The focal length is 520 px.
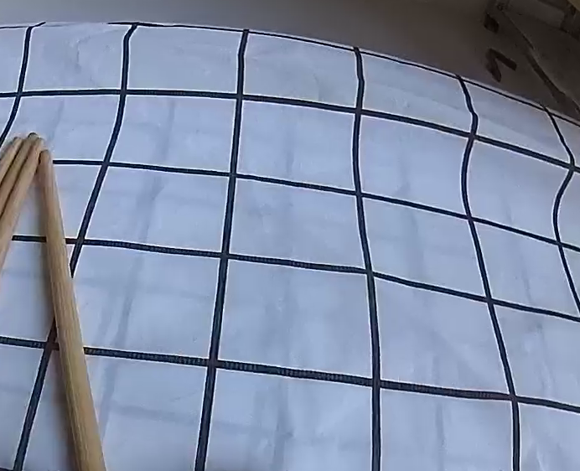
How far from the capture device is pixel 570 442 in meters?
0.144

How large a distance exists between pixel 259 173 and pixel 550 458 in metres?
0.141

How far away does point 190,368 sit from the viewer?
0.448 feet

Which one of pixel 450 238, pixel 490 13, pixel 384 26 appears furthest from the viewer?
pixel 490 13

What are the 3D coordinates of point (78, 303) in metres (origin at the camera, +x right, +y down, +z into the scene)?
(-0.063, 0.019, 0.143)

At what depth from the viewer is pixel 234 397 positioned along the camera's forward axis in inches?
5.25

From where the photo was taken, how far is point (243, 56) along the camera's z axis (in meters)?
0.202

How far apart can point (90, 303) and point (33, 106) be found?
0.106m

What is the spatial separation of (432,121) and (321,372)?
0.384 feet

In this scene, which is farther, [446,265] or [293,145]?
[293,145]

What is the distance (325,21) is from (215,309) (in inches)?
9.10

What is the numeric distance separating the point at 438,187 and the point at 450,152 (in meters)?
0.016

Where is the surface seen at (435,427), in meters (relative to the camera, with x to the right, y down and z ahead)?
(0.044, 0.052, 0.139)

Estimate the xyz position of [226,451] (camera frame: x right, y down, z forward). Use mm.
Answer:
(-15, 55, 123)

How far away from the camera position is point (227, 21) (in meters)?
0.289

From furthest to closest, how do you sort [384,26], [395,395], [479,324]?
[384,26], [479,324], [395,395]

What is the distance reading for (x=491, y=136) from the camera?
20.2 cm

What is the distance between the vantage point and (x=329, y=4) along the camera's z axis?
13.04 inches

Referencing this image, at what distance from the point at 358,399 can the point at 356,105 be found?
118 mm

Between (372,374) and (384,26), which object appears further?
(384,26)

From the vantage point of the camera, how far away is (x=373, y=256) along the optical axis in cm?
17.7

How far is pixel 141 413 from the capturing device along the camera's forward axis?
0.125 m
